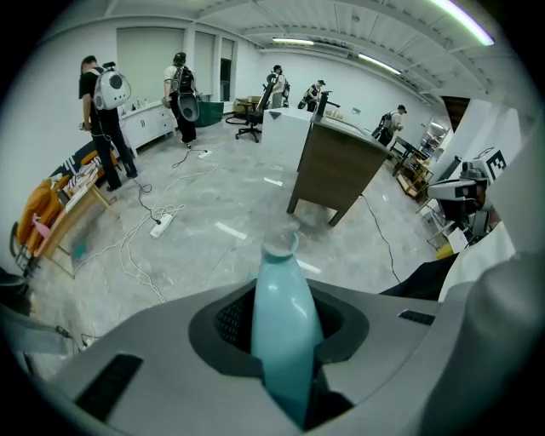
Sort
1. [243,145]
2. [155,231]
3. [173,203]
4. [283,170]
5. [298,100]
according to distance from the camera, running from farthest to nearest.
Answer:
[298,100] → [243,145] → [283,170] → [173,203] → [155,231]

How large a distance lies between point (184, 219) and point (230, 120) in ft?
11.136

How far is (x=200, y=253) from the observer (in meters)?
0.803

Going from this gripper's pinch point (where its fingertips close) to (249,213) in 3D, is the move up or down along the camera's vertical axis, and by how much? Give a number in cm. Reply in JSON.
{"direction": "up", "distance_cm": 8.8}

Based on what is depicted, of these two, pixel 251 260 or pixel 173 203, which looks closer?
pixel 251 260

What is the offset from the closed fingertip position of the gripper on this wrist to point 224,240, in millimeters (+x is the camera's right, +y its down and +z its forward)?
(-368, 115, 780)

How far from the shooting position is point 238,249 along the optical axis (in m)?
0.866

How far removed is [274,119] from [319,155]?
1.454 metres

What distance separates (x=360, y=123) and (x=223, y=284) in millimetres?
5785

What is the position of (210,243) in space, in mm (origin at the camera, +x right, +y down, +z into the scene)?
(-455, 185, 860)

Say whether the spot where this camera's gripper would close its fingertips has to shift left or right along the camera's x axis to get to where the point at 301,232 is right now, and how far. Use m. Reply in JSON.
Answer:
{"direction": "right", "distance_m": 0.217}

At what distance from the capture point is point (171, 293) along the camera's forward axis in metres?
0.606

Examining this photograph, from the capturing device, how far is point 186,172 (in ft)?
4.325

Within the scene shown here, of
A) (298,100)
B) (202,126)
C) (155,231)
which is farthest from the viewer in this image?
(298,100)

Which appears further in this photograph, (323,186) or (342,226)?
(342,226)

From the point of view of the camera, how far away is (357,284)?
2.632 ft

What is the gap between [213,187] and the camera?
1213 mm

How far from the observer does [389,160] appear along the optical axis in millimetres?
3129

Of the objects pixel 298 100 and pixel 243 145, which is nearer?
pixel 243 145

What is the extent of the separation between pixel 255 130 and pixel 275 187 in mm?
1622

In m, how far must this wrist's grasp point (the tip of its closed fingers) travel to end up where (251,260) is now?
0.777

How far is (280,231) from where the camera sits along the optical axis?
1008mm

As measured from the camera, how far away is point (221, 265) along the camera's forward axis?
78.0 centimetres

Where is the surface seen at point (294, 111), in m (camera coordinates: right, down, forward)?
(0.357, -1.899, 1.900)

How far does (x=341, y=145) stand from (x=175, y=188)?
150.1 centimetres

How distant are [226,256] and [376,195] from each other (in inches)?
82.50

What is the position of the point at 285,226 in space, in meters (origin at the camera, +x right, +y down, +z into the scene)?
(0.094, 0.071, 1.044)
